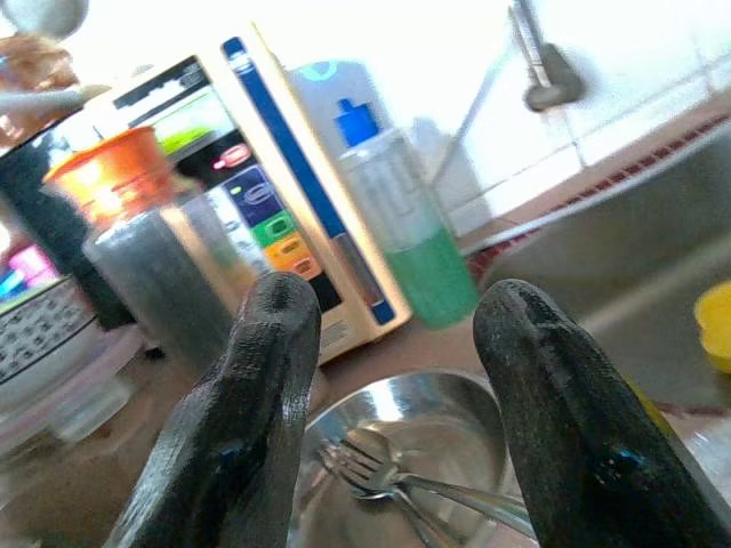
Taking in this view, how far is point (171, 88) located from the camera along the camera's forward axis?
32.7 cm

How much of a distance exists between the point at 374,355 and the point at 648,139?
1.505ft

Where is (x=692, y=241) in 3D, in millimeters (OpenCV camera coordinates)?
(385, -45, 540)

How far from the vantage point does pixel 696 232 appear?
538 millimetres

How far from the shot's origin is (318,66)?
51.5 centimetres

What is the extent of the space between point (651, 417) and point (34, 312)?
0.977ft

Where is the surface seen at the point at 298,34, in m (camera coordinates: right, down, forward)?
(-0.079, -0.272, 0.504)

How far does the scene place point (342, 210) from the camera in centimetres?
37.5

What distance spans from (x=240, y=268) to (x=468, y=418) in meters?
0.206

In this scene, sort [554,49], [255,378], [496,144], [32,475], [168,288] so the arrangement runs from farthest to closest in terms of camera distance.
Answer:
[496,144] > [554,49] > [168,288] > [32,475] > [255,378]

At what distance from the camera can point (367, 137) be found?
0.372 metres

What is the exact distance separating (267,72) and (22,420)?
27.0 centimetres

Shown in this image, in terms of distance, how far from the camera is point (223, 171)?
0.350 meters

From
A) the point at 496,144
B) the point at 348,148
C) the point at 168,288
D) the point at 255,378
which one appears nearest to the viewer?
the point at 255,378

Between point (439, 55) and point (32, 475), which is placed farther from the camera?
point (439, 55)

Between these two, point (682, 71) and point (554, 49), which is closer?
point (554, 49)

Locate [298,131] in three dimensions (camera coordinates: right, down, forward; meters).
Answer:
(-0.055, -0.114, 0.352)

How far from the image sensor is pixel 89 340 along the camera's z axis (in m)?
0.282

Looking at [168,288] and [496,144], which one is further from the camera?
[496,144]

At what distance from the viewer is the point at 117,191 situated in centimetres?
28.4

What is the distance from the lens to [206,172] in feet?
1.141

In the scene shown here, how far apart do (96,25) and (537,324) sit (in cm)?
59.4

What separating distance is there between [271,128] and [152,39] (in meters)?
0.270
